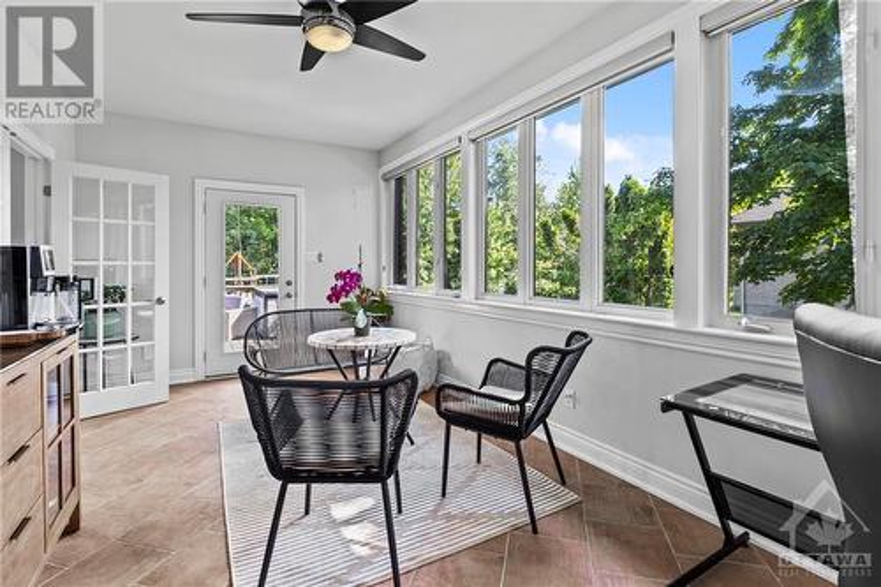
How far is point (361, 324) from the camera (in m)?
2.96
